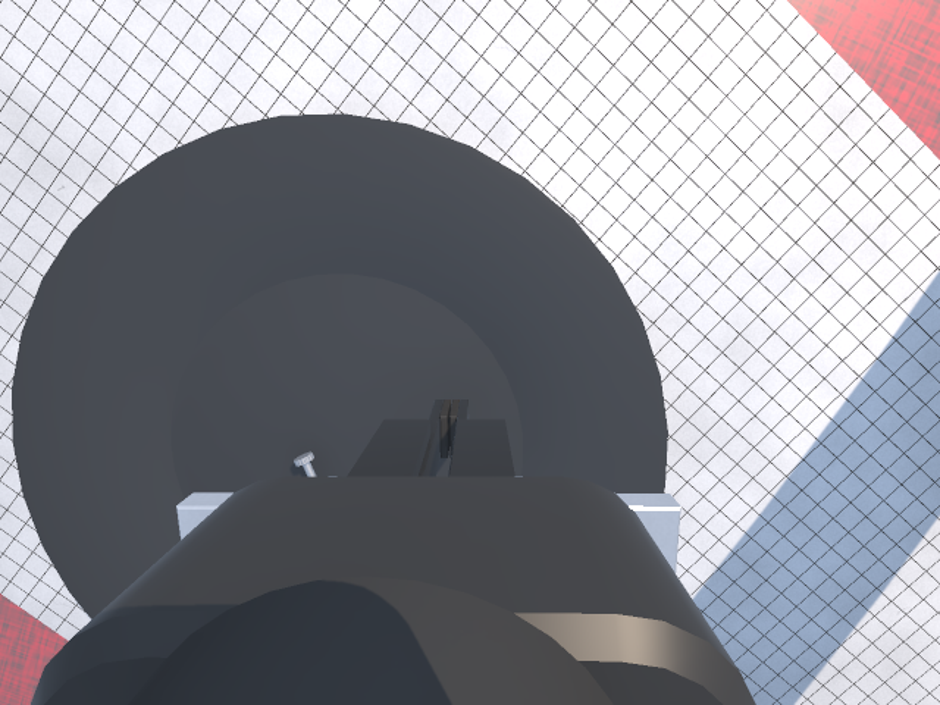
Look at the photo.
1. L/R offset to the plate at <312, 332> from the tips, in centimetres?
Probably 5.3 centimetres to the left.
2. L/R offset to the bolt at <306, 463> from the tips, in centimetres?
Probably 5.6 centimetres to the left.
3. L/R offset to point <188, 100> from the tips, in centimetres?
Probably 9.5 centimetres to the left.
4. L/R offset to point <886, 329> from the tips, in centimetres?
Probably 16.4 centimetres to the right.
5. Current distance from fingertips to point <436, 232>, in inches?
Something like 2.6 inches.
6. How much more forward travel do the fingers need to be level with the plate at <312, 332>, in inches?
Close to 0.4 inches.
